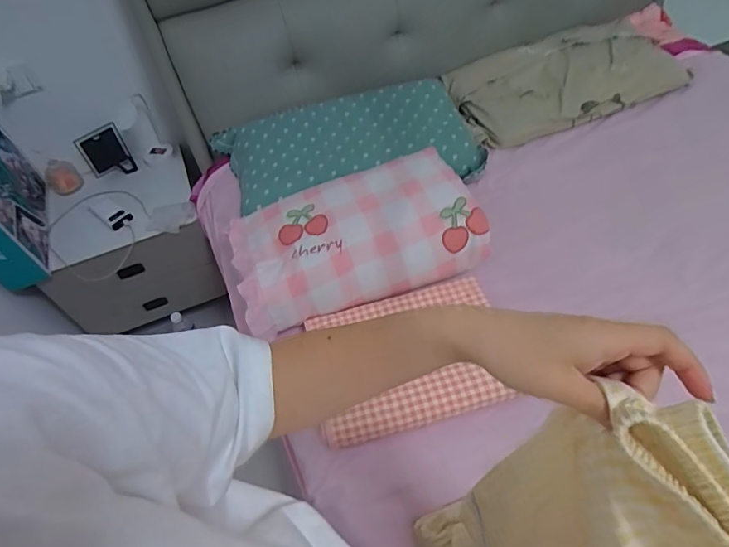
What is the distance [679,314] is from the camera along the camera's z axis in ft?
3.067

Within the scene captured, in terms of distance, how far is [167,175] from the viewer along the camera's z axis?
1427 millimetres

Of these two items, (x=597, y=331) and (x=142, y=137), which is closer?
(x=597, y=331)

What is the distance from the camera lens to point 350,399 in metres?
0.361

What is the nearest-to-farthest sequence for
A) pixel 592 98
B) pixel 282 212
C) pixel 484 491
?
pixel 484 491
pixel 282 212
pixel 592 98

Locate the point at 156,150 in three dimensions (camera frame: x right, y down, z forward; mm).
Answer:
(-644, -379, 1386)

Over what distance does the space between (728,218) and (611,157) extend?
0.279 metres

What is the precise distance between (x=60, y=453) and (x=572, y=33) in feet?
5.410

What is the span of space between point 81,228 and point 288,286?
0.738 m

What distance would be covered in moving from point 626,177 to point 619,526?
3.413 feet

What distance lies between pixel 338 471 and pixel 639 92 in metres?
1.257

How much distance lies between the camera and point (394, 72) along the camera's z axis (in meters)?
1.427

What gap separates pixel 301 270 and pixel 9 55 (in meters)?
0.862

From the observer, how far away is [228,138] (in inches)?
47.42

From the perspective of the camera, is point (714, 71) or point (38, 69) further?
point (714, 71)

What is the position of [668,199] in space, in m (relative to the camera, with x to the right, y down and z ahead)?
(0.683, -0.167, 1.090)

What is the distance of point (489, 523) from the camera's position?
1.629 ft

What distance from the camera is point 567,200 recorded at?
112.9cm

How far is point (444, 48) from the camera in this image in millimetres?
1423

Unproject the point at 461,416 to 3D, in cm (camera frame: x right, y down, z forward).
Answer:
(16.3, 24.3, 79.8)

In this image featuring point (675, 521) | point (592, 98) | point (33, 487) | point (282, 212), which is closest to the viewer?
point (33, 487)

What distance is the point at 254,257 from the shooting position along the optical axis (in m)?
0.940

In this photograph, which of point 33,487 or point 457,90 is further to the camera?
point 457,90
